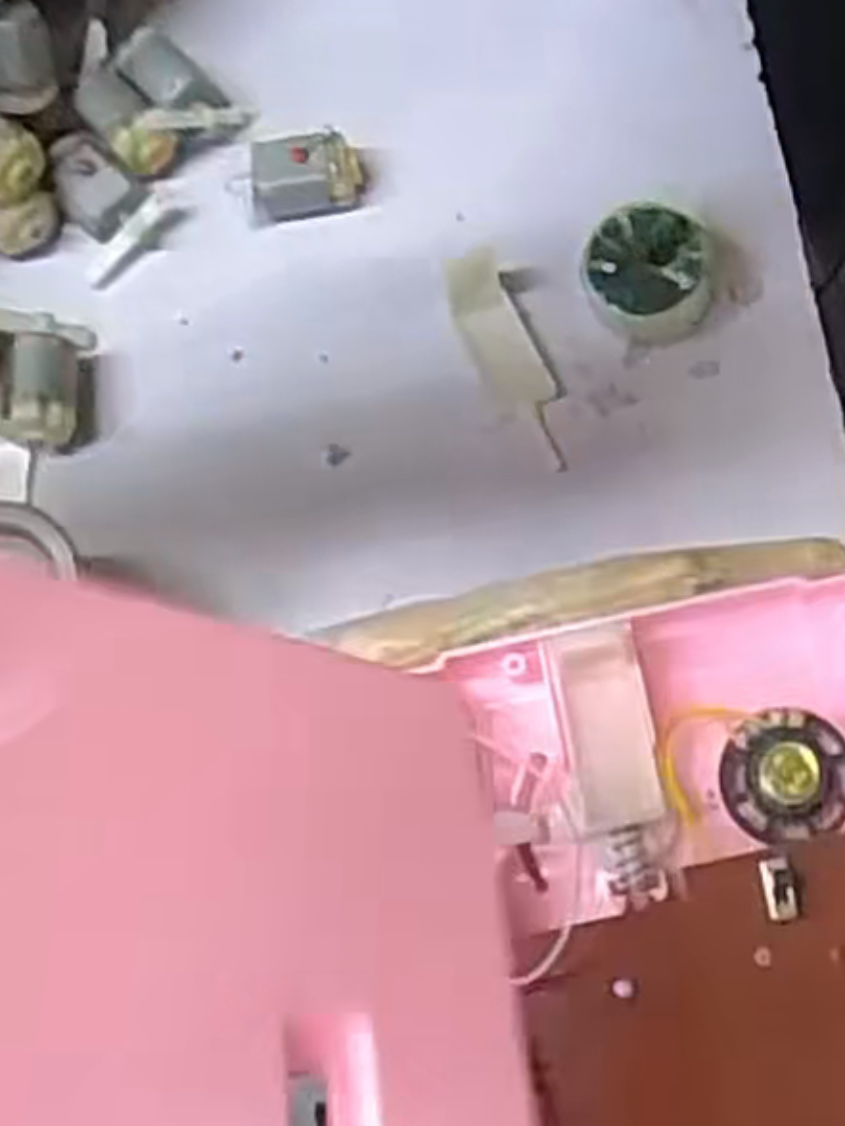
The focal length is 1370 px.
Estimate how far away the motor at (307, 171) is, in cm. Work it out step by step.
Edges: (244, 177), (370, 177)
True size ≈ 3.4 cm
Size in the image = 370 - 244 = 126 px
Distance = focal length × true size / size in the image = 1370 × 3.4 / 126 = 37.0 cm
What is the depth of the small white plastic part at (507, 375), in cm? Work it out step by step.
Edges: (464, 254), (564, 472)
True size ≈ 6.2 cm
Size in the image = √((564 - 464)² + (472 - 254)²) = 240 px
Distance = focal length × true size / size in the image = 1370 × 6.2 / 240 = 35.4 cm
